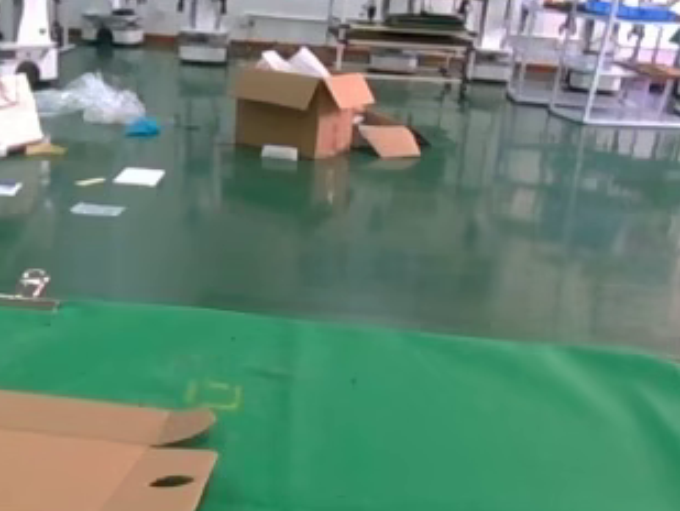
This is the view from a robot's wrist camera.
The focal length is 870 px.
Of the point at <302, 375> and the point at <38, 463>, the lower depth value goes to the point at <38, 463>.
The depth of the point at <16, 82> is 3.9 m.
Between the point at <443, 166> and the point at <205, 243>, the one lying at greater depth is the point at <443, 166>.
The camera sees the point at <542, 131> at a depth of 4.9 m.
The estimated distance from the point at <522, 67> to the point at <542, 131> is 0.8 m.
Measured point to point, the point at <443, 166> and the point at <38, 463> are 3.8 m apart.
